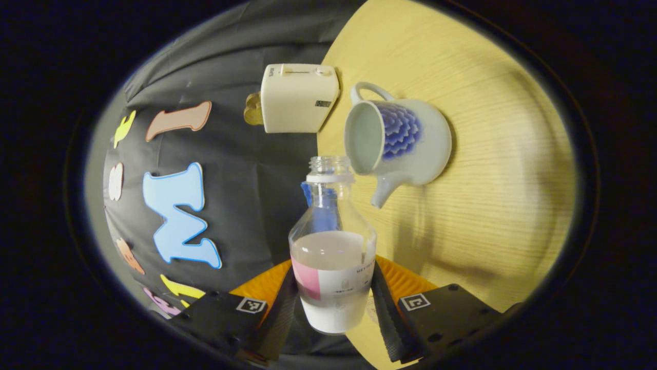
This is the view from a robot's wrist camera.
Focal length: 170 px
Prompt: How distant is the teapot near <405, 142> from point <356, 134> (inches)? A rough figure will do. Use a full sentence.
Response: The Euclidean distance from point <356, 134> to the teapot near <405, 142> measures 2 in.

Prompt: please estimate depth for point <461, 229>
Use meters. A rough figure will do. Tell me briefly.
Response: The depth of point <461, 229> is 0.10 m.

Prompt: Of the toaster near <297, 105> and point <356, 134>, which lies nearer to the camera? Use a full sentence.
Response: The nearer to the camera, of the toaster near <297, 105> and point <356, 134>, is point <356, 134>.

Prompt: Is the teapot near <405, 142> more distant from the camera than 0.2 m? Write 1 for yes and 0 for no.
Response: 0

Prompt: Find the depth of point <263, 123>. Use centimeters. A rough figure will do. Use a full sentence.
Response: In this image, the depth of point <263, 123> is roughly 40 cm.

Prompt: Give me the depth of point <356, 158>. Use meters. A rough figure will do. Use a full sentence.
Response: Relative to the camera, point <356, 158> sits at a depth of 0.13 m.

